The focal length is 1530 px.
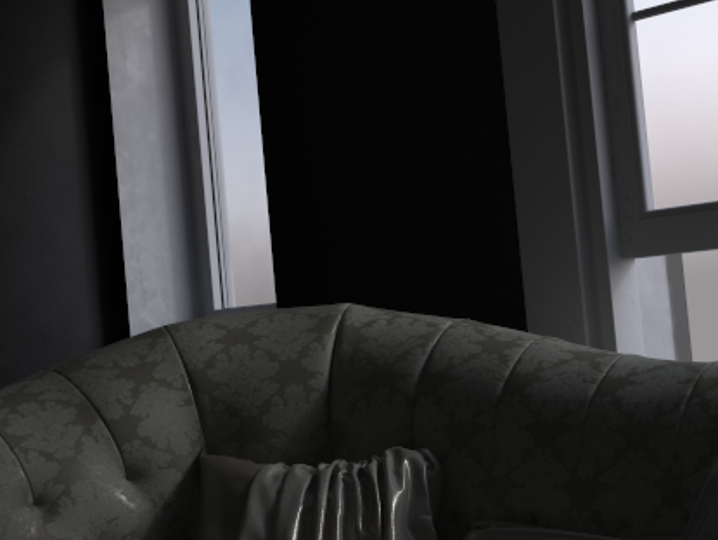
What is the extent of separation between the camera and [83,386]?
3.22m

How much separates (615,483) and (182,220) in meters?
2.92

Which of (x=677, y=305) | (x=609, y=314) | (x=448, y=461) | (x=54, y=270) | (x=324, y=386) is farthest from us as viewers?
(x=54, y=270)

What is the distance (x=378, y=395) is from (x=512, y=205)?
89 centimetres

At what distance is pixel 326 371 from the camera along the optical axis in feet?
10.8

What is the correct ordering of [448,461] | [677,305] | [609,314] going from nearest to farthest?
[448,461] → [609,314] → [677,305]

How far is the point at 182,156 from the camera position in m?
5.49

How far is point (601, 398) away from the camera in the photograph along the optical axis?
9.63ft

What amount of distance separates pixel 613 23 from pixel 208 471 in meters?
1.40

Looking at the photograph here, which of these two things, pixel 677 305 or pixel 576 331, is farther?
pixel 677 305

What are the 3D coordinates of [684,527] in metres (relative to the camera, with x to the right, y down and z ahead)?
(0.56, 0.44, 2.69)

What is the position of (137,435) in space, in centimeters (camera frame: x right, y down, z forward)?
(-46, 35, 318)

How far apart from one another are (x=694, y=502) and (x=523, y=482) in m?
0.38

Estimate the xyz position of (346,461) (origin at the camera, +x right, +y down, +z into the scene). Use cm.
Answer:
(-3, 40, 326)

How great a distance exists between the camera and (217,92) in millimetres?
5409

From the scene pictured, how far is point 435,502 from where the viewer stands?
307 cm

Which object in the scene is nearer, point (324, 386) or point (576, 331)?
point (324, 386)

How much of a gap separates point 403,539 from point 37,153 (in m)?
2.70

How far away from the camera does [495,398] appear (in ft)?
10.1

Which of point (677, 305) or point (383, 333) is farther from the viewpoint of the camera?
point (677, 305)

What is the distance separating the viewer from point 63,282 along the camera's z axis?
5.23 meters

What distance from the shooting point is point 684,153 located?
137 inches

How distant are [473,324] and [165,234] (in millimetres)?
2290
